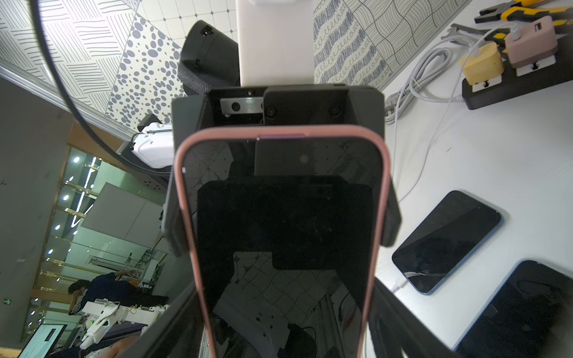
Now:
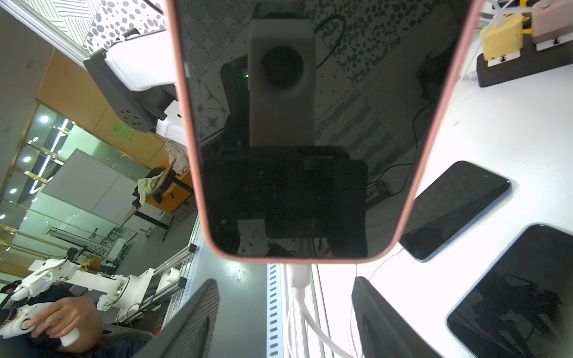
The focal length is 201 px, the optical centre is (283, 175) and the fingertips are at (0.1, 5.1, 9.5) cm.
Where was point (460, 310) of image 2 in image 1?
[464, 344]
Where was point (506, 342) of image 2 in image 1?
out of view
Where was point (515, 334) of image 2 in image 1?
out of view
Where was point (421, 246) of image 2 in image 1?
[423, 279]
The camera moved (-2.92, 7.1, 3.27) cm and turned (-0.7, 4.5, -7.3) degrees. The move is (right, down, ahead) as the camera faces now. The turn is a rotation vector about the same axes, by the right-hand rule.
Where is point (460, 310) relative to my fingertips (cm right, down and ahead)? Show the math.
In image 1: (464, 344)
Lens distortion: small
With the camera's turn undone = (464, 344) rotated by (0.7, -4.5, 7.3) degrees = (415, 349)
Shift in x = 415 − 460 = -45 px
Pixels from centre = 415 − 283 = 132 px
Depth = (focal length × move right − pixels from centre × move ahead) / shift = (201 × (-2.92) − 132 × 3.27) / (-45) = (-586.92 − 431.64) / (-45) = -1018.56 / (-45) = 22.6 cm
Right of the camera ≈ 19.9 cm
Down from the camera ≈ 14.2 cm
From the fingertips = (right, down, depth) − fingertips = (19.9, 14.2, 22.6) − (0.1, 5.1, 9.5) = (19.8, 9.1, 13.1) cm
Between the fingers? no
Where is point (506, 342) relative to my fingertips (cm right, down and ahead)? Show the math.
In image 1: out of view, so can't triangulate
Estimated depth ≈ 19.1 cm
Right of the camera ≈ 21.2 cm
Down from the camera ≈ 14.9 cm
From the fingertips = (right, down, depth) − fingertips = (21.2, 14.9, 19.1) − (0.1, 5.1, 9.5) = (21.1, 9.8, 9.6) cm
Between the fingers? no
